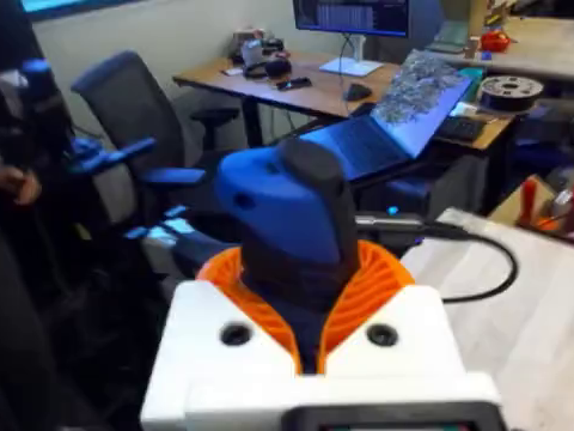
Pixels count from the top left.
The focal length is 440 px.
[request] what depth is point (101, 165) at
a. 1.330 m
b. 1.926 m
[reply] a
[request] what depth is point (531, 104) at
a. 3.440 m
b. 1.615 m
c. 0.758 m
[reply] b
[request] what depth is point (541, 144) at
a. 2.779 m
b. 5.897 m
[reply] a
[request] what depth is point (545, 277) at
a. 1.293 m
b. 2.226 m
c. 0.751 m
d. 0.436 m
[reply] c
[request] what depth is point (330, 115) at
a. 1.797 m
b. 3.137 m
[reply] a
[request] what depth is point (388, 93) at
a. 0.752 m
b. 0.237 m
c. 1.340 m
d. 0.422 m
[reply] c
